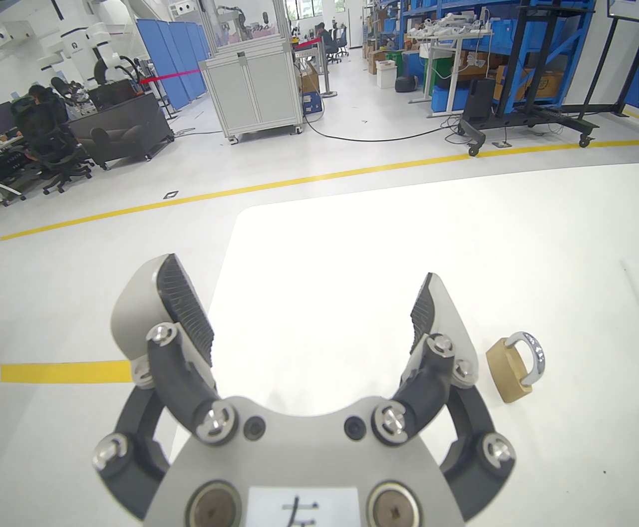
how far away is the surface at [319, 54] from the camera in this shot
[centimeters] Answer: 405.1
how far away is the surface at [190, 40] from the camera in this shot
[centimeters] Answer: 487.6
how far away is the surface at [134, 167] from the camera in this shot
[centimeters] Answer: 295.9
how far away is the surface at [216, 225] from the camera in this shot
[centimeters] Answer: 174.1
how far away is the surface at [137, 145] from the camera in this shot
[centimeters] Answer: 282.8
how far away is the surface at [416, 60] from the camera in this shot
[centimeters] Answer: 362.4
